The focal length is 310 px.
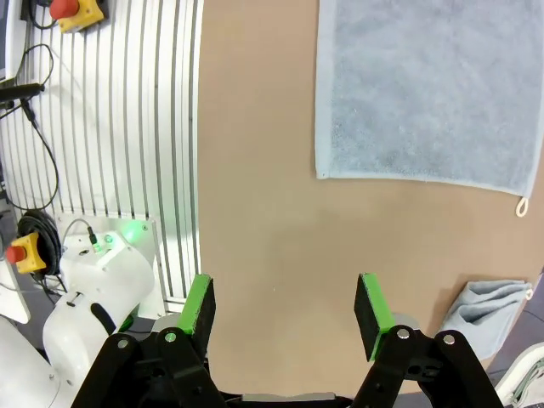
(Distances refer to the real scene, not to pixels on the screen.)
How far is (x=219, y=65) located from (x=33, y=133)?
0.46 meters

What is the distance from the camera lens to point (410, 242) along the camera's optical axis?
384mm

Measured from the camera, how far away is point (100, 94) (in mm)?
451

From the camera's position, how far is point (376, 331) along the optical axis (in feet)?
0.33

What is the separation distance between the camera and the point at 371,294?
0.12 metres

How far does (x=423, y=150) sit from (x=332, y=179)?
0.390 ft

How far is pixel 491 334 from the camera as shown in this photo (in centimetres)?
42.3

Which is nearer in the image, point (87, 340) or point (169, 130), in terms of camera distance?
point (87, 340)

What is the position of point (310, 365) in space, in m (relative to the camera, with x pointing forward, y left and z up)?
(0.476, -0.063, -0.265)

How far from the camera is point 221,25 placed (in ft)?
0.97

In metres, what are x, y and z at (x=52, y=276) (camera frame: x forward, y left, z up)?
(0.583, 0.524, -0.160)

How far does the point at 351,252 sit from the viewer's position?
0.39 meters

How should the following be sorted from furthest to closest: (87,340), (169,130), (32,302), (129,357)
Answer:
(32,302) → (169,130) → (87,340) → (129,357)

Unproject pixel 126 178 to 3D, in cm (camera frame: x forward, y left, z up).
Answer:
(50.7, 26.4, 5.6)

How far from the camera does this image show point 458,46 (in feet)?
0.93

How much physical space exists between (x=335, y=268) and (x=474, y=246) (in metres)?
0.22

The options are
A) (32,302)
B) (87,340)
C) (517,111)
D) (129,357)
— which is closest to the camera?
(129,357)

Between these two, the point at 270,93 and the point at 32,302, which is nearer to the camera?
the point at 270,93

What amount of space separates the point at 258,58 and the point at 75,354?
1.499ft

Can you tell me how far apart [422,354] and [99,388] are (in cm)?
10.2

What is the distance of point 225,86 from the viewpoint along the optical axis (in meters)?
0.32

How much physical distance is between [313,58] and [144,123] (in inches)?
12.01

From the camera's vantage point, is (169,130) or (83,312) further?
(169,130)
